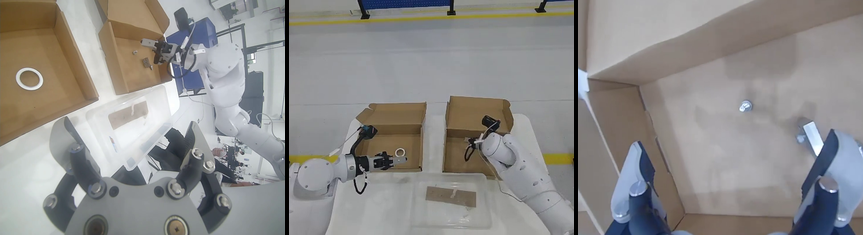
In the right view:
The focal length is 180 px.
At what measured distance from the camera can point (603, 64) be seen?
15.9 centimetres

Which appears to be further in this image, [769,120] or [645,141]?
[645,141]

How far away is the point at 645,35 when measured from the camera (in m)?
0.137

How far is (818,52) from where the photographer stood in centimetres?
15.3

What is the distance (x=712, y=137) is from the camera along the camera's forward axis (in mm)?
209

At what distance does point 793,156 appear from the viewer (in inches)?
7.06

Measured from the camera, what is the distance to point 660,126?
0.231 metres

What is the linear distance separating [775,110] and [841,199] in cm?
11.4

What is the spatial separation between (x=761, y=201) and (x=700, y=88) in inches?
6.01

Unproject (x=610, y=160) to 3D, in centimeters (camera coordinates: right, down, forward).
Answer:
(-18.0, 7.0, 28.4)

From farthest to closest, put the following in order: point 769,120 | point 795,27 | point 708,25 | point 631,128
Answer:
point 631,128, point 769,120, point 795,27, point 708,25

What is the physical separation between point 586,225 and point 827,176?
1.378 ft

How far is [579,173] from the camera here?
0.238m

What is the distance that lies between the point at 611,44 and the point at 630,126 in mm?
91

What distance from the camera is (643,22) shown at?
0.139m

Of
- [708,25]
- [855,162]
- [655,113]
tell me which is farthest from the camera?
[655,113]

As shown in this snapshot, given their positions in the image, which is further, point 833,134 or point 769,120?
point 769,120

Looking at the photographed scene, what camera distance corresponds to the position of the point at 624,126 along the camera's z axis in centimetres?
19.9

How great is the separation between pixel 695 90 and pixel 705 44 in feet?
0.206

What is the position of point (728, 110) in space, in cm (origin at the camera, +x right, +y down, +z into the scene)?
(1.2, -0.8, 19.4)

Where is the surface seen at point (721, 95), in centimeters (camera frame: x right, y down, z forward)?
(0.4, -2.4, 19.3)
